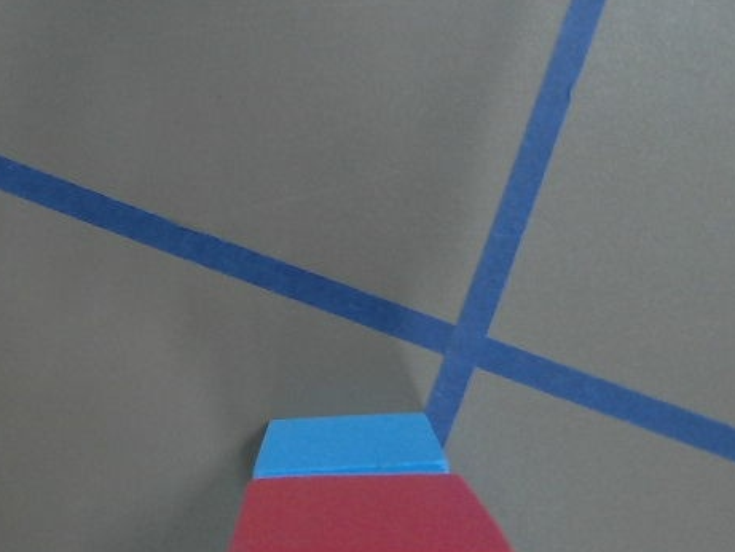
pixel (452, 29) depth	23 cm
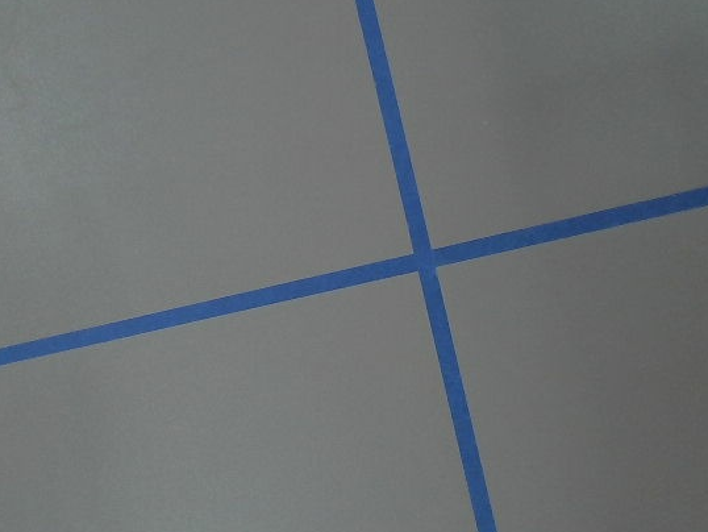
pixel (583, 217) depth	34 cm
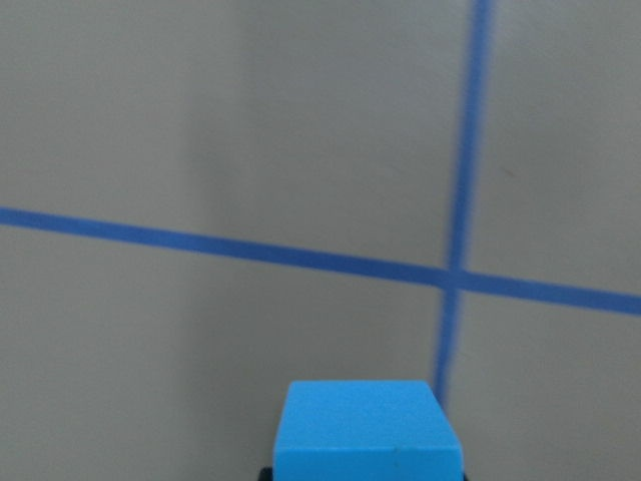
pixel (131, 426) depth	28 cm
